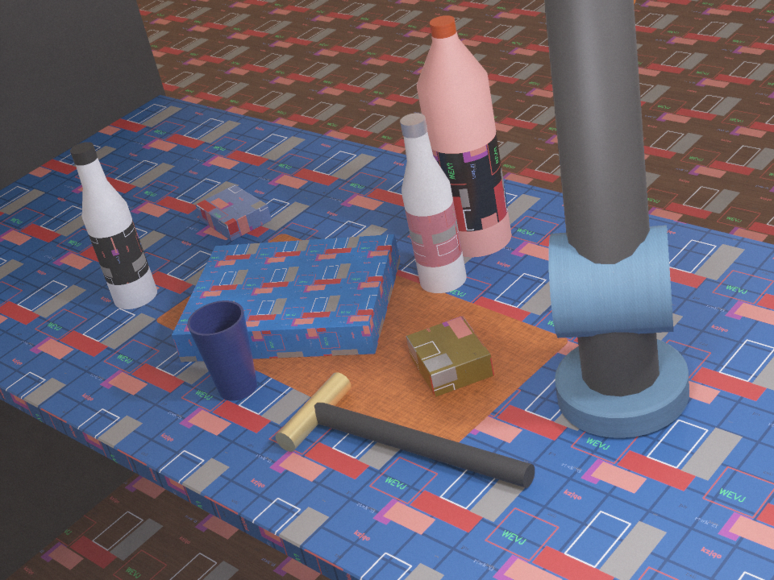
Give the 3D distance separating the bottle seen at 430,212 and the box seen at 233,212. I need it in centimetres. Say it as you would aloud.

Thirty-nine centimetres

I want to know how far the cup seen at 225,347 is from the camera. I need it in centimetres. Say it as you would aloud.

One hundred forty centimetres

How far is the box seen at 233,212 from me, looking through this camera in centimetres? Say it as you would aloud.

One hundred seventy-seven centimetres

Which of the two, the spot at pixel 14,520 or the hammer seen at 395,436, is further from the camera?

The spot at pixel 14,520

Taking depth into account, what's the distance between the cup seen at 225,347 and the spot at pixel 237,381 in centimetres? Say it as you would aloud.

Five centimetres

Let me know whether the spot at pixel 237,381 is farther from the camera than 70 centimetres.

Yes

